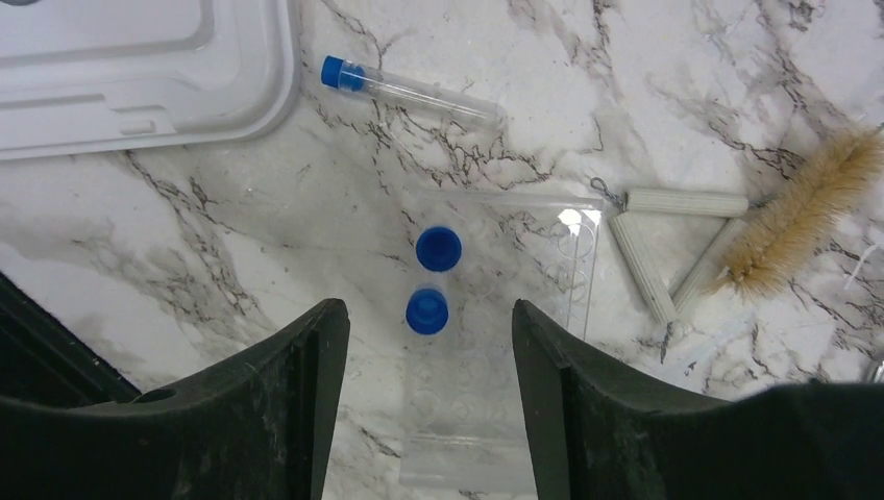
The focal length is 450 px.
Operator: Split the photo with one vertical cut so the blue cap at (x=427, y=306) and the white lid land in different parts: is the white lid in the right or left part?
Robot: Left
Operator: Name the side of the blue cap at (x=427, y=306) where the white lid is, right or left.
Robot: Left
